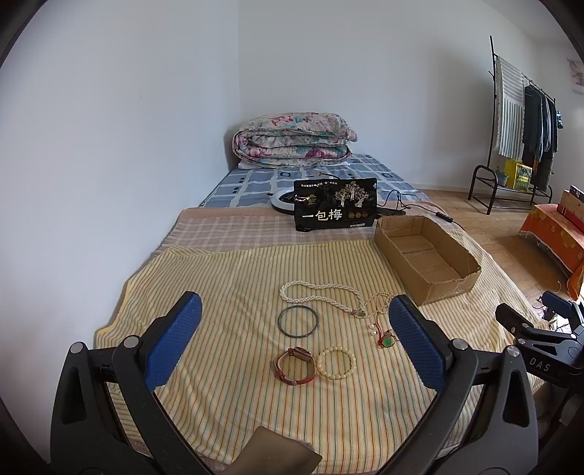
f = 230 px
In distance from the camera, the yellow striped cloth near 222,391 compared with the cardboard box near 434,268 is closer.
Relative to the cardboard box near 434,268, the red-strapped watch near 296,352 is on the left in the image.
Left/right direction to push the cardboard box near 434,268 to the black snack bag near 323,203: left.
